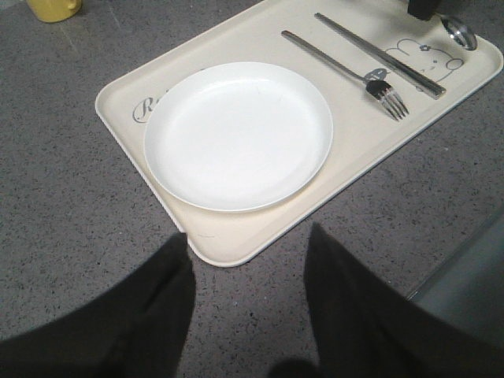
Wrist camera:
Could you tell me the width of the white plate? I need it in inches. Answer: 7.2
